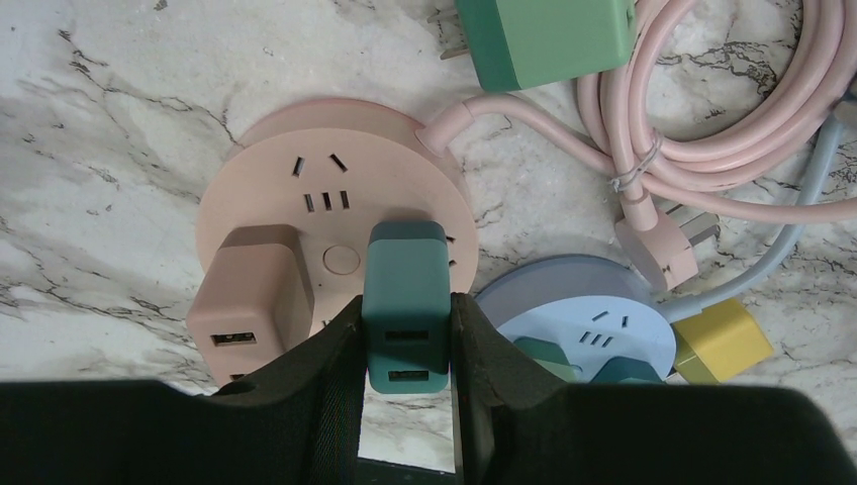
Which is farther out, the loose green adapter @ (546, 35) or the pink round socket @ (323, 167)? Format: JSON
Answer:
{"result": "pink round socket"}
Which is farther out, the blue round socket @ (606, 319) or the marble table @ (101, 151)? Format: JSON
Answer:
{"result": "blue round socket"}
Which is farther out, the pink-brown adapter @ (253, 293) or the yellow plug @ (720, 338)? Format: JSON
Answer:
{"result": "yellow plug"}
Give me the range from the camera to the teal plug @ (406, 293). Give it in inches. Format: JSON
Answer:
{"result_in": 5.0}
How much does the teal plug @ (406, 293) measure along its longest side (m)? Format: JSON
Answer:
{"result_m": 0.056}
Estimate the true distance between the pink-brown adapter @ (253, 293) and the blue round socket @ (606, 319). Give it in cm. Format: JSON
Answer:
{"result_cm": 15.1}
